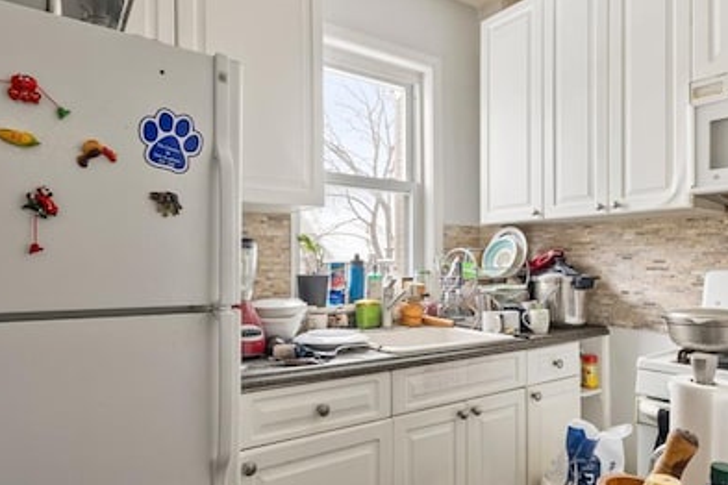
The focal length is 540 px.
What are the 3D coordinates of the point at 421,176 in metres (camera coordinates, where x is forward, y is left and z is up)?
(2.78, -0.29, 0.34)

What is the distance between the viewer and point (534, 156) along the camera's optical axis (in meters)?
2.50

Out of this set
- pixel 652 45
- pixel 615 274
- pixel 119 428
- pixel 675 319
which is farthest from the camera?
pixel 615 274

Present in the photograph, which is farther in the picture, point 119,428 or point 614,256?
point 614,256

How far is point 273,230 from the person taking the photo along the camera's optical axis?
2190mm

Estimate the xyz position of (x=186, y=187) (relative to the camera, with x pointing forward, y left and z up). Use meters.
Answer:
(1.13, 0.37, 0.11)

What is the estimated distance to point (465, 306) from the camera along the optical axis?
2.56 meters

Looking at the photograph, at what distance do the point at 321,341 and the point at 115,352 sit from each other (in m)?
0.80

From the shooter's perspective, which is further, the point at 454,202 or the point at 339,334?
the point at 454,202

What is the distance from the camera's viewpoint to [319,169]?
1.97 m

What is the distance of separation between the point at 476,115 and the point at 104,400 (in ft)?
8.06

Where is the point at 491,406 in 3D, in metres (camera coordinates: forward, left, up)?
(1.95, -0.46, -0.59)

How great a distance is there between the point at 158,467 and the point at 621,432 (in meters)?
1.63

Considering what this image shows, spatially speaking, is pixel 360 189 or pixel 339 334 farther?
pixel 360 189

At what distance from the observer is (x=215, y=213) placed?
3.81 feet

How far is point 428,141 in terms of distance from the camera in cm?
276

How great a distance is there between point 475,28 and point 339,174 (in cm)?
121

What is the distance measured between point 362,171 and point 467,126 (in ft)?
2.33

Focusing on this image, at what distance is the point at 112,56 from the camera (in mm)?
1042

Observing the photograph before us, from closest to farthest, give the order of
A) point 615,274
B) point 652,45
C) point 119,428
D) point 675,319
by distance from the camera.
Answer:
1. point 119,428
2. point 675,319
3. point 652,45
4. point 615,274

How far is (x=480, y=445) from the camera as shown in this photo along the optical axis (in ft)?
6.30

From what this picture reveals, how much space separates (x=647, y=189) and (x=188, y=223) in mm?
1757

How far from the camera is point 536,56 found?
2494 millimetres
